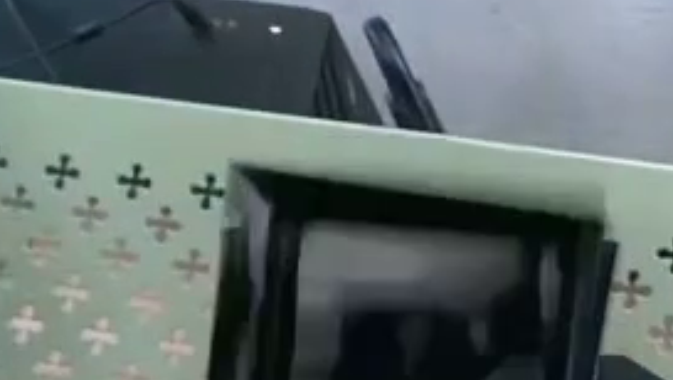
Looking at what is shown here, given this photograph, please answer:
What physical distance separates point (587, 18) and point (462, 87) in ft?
0.742

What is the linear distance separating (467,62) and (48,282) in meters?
1.130

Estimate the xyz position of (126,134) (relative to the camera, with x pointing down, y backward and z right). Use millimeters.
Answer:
(-11, -181, -42)

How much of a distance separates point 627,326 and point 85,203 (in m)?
0.113

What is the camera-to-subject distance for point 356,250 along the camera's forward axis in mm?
147

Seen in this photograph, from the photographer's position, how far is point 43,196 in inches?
7.16

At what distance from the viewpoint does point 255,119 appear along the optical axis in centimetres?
17.5

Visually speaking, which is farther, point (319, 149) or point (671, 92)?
point (671, 92)

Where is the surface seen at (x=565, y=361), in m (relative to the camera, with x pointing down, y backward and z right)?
(0.029, -0.131, 0.039)

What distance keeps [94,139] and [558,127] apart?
1.081m

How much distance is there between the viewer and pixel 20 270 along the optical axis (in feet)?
0.587

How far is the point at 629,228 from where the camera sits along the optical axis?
15.0 centimetres

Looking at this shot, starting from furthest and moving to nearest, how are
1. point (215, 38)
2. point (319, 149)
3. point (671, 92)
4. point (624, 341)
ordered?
point (671, 92), point (215, 38), point (319, 149), point (624, 341)

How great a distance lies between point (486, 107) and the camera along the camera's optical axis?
1.225m

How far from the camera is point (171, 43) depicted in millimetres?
788

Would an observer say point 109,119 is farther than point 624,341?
Yes

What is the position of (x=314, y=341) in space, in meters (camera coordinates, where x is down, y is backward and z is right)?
(0.027, -0.144, -0.003)

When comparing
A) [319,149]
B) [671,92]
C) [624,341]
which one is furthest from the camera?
[671,92]

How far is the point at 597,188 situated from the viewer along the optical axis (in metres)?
0.153

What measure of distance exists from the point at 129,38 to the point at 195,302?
2.184 feet

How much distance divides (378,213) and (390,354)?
0.026m

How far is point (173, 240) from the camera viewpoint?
17.2 centimetres

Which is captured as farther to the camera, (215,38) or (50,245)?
(215,38)
